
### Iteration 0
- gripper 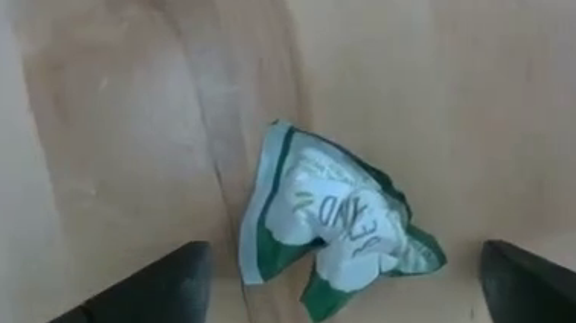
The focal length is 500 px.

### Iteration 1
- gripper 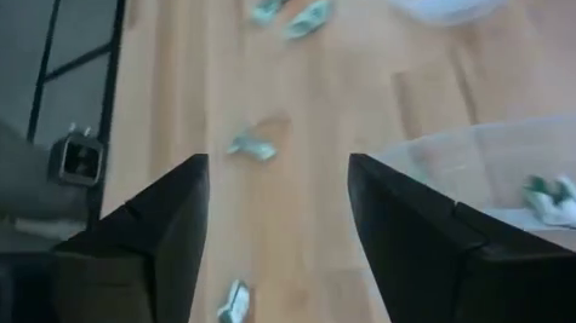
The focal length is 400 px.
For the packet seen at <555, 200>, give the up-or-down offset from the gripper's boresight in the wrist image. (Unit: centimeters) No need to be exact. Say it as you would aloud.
six centimetres down
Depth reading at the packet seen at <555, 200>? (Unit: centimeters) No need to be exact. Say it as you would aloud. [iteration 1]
twenty-one centimetres
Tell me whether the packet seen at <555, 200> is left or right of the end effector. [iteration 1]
right
